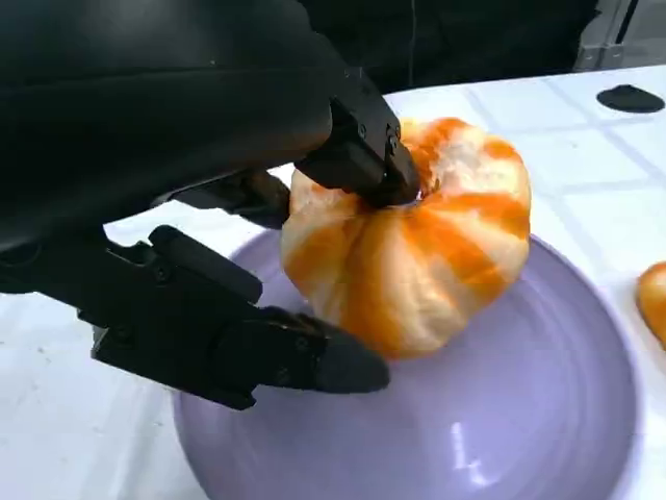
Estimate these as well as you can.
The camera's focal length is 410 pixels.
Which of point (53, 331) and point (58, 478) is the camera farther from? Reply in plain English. Between point (53, 331) and point (58, 478), the object deeper in the scene is point (53, 331).
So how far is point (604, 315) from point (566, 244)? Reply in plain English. Straight-line distance, point (604, 315) to point (566, 244): 0.081 m.
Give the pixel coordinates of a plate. (519, 428)
